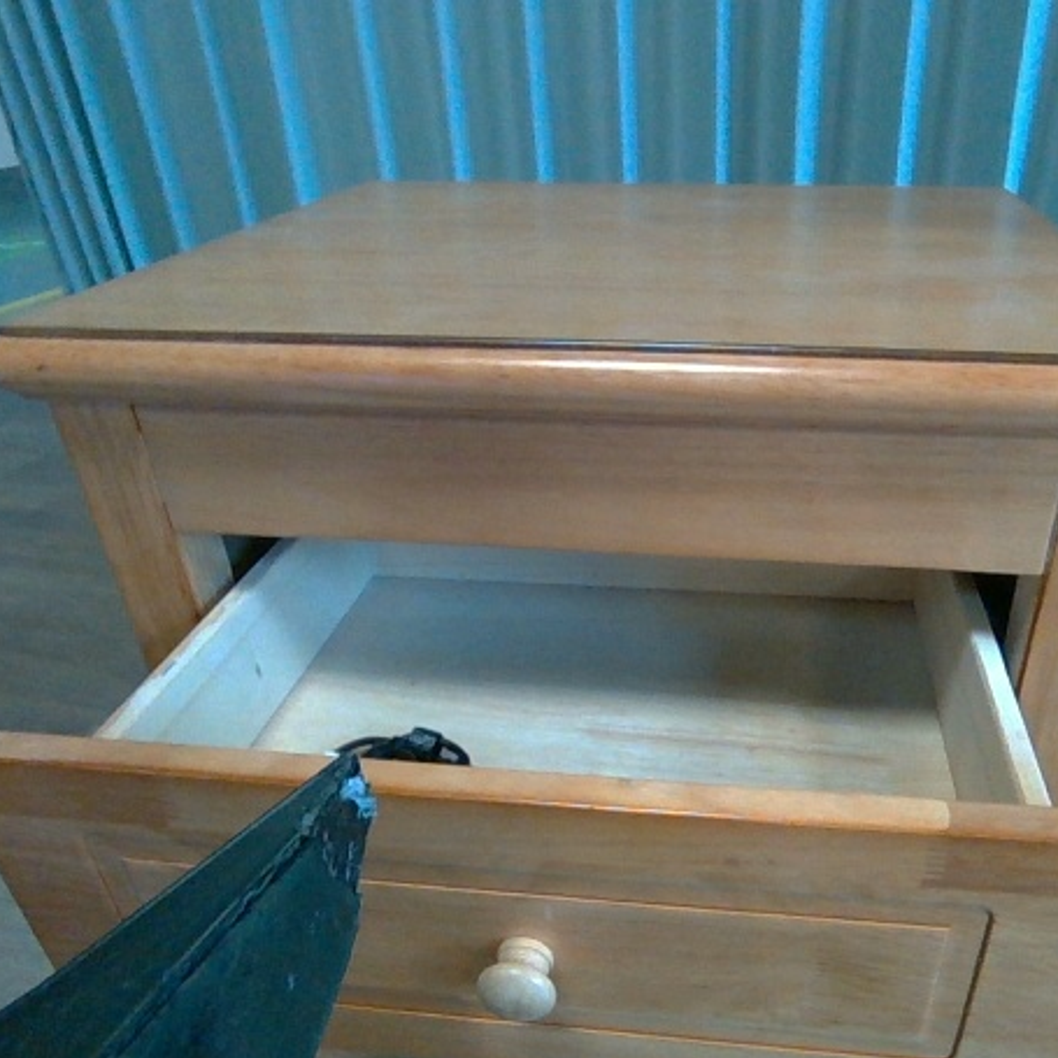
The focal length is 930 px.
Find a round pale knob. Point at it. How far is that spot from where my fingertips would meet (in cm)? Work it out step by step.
Where the fingertips would meet: pixel (729, 777), depth: about 10.0 cm
Round pale knob: pixel (519, 989), depth: about 28.6 cm
Forward = object depth - fingertip depth = 28.6 - 10.0 = 18.6 cm
Right of the fingertips: about -5.0 cm
Down from the fingertips: about 10.8 cm
Distance = sqrt(forward^2 + right^2 + down^2) = sqrt(18.6^2 + (-5.0)^2 + 10.8^2) = 22.1 cm
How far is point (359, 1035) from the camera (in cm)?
34.0
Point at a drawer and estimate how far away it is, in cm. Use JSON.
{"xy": [752, 791], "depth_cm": 27.0}
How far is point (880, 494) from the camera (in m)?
0.354
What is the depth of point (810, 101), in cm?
143.2
